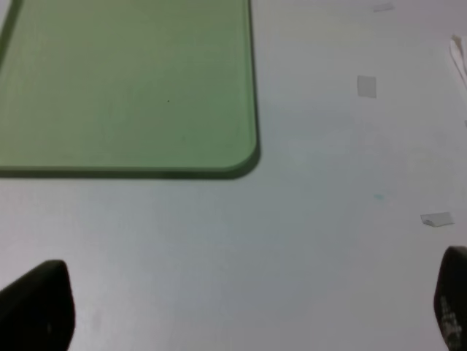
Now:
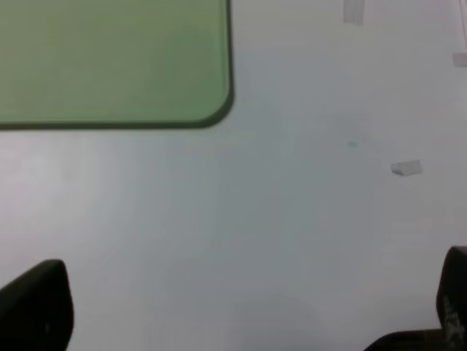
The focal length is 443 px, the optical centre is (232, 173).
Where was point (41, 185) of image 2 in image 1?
[72, 229]
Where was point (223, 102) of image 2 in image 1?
[251, 153]
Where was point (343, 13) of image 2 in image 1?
[358, 86]
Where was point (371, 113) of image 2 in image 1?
[394, 168]
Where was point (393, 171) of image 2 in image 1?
[424, 222]
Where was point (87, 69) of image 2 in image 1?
[125, 129]
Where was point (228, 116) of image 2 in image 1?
[255, 169]
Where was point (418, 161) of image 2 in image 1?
[447, 213]
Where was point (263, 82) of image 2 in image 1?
[287, 140]
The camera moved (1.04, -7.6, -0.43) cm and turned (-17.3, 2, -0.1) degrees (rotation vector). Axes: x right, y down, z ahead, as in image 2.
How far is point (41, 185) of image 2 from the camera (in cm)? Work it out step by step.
Same point in image 1: (72, 229)
Lens distortion: small
Without the rotation = (72, 229) rotated by (17.3, -2, 0.1) degrees = (53, 94)
Parallax in y = 94 − 185 = -91 px
Pixels from centre = 94 − 173 = -79 px
Depth = (focal length × move down − pixels from centre × move ahead) ÷ parallax = (443 × (-7.6) − (-79) × (-0.43)) ÷ (-91) = (-3366.8 − 33.97) ÷ (-91) = -3400.77 ÷ (-91) = 37.4 cm
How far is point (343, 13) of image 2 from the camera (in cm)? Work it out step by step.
Same point in image 1: (358, 86)
Lens distortion: small
Without the rotation = (358, 86) rotated by (17.3, -2, 0.1) degrees = (355, -65)
Parallax in y = -65 − 13 = -78 px
Pixels from centre = -65 − 173 = -238 px
Depth = (focal length × move down − pixels from centre × move ahead) ÷ parallax = (443 × (-7.6) − (-238) × (-0.43)) ÷ (-78) = (-3366.8 − 102.34) ÷ (-78) = -3469.14 ÷ (-78) = 44.5 cm
